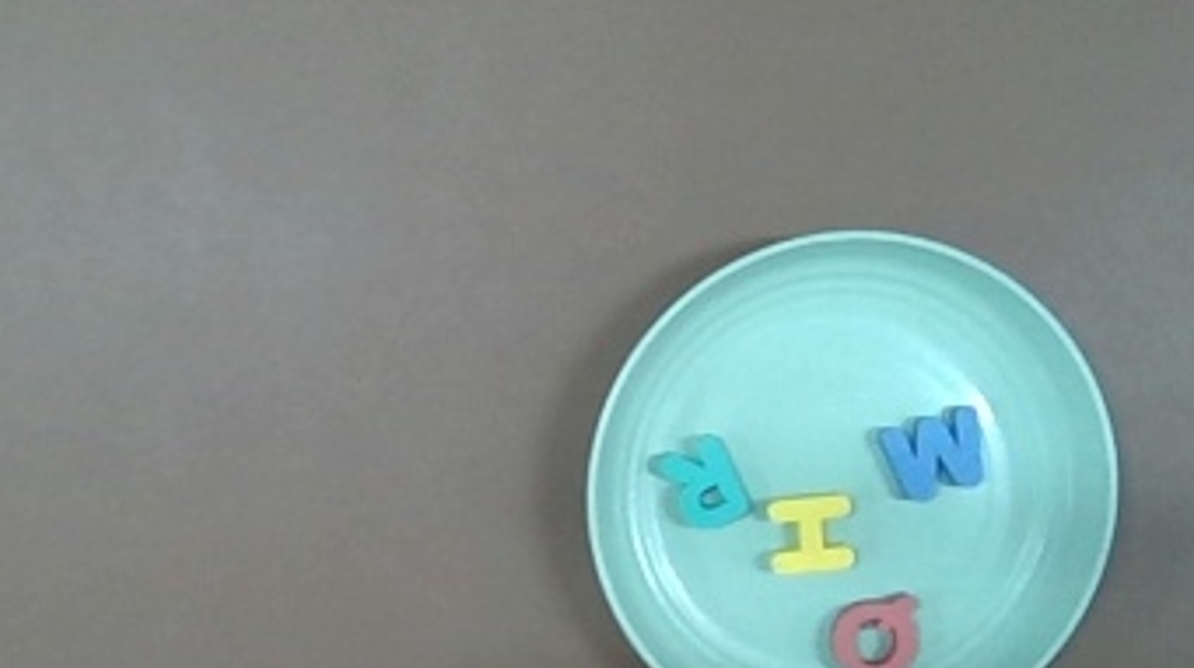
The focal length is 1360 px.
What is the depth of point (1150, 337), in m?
0.527
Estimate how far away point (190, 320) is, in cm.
53.5
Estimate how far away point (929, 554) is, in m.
0.535
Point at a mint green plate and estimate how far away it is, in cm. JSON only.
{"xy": [835, 340], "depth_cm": 52.5}
